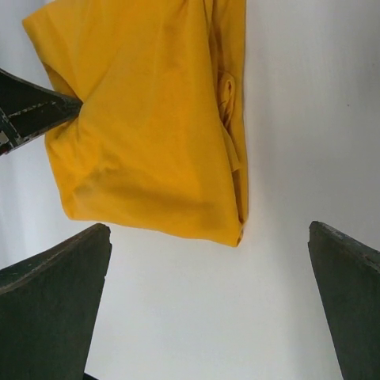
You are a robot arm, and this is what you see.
[request] What is the current distance between the fingertips and the orange shirt at <149, 118>? Measure in m.
[reply] around 0.152 metres
